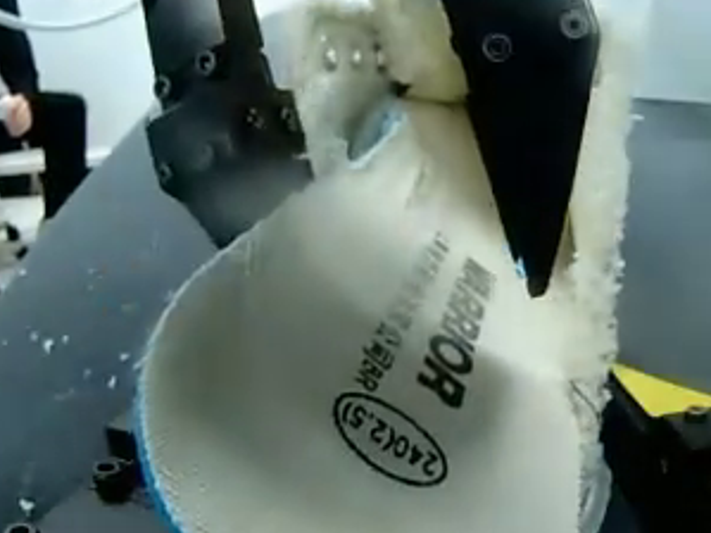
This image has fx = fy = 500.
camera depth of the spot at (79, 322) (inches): 6.9
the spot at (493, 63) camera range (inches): 3.0
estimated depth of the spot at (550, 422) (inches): 3.2
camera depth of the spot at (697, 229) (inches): 7.8
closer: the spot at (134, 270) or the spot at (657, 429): spot at (657, 429)
